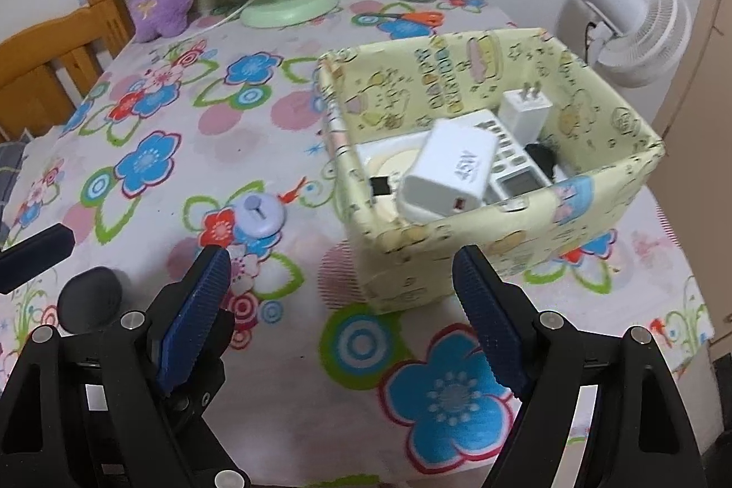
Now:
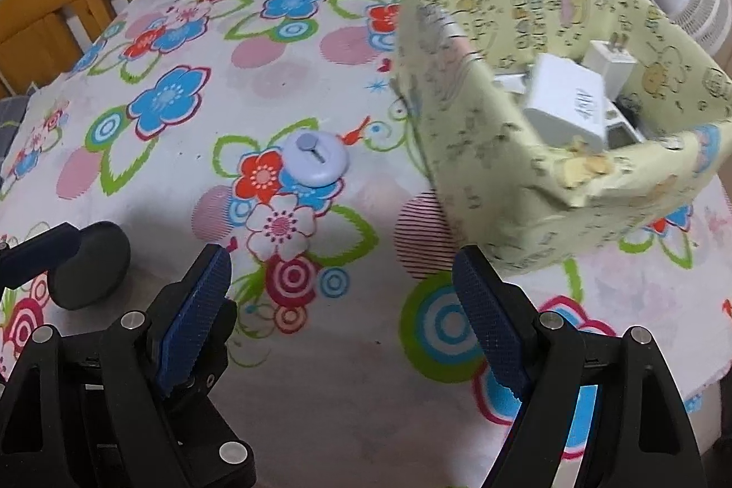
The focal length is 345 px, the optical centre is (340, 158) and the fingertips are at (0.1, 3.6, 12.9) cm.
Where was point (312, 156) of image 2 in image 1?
[257, 214]
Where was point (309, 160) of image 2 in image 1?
[254, 217]
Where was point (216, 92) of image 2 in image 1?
[186, 157]
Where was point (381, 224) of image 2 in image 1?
[307, 267]
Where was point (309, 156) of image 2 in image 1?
[254, 214]
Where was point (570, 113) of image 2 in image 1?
[449, 175]
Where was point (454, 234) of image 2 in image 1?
[359, 274]
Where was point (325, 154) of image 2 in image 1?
[266, 212]
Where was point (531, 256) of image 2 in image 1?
[401, 295]
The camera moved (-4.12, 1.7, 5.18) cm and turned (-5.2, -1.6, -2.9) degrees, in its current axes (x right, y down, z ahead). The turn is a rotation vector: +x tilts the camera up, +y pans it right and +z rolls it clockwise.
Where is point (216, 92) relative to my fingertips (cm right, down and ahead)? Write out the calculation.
Same point in image 1: (186, 157)
Lens distortion: too large to triangulate
Estimated depth ≈ 27.2 cm
Right of the camera ≈ -10.4 cm
Down from the camera ≈ -5.6 cm
From the fingertips = (right, down, depth) - fingertips = (-10.4, -5.6, 27.2) - (0.1, 3.6, 12.9) = (-10.5, -9.2, 14.3) cm
Between the fingers? no
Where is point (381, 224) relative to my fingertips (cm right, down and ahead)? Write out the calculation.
Same point in image 1: (307, 267)
Lens distortion: small
Without the rotation = (307, 267) rotated by (5.2, 1.6, 2.9) degrees = (313, 232)
Shift in x = 313 - 381 = -68 px
Pixels from centre = 313 - 340 = -27 px
Depth = (focal length × move right - pixels from centre × move ahead) / shift = (345 × (-4.12) - (-27) × 5.18) / (-68) = (-1421.4 - (-139.86)) / (-68) = -1281.54 / (-68) = 18.8 cm
Right of the camera = (x - centre x) × depth / focal length = (381 - 340) × 18.8 / 345 = 2.2 cm
Down from the camera = (y - centre y) × depth / focal length = (224 - 158) × 18.8 / 345 = 3.6 cm
From the fingertips = (right, down, depth) - fingertips = (2.2, 3.6, 18.8) - (0.1, 3.6, 12.9) = (2.1, 0.0, 5.9) cm
Between the fingers? no
